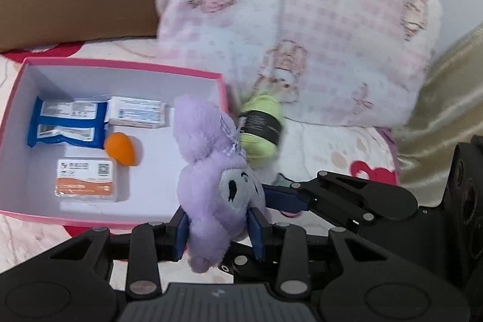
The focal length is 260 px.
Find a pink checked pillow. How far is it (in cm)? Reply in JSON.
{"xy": [300, 26], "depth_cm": 37.5}
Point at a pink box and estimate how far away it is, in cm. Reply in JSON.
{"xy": [110, 63], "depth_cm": 30.6}
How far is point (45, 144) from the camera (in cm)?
33.1
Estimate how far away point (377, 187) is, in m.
0.162
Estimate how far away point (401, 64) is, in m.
0.433
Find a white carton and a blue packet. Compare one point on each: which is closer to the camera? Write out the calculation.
White carton: at (138, 112), depth ≈ 37.9 cm
Blue packet: at (65, 122), depth ≈ 33.5 cm
Depths: 33.5 < 37.9
Closer: blue packet
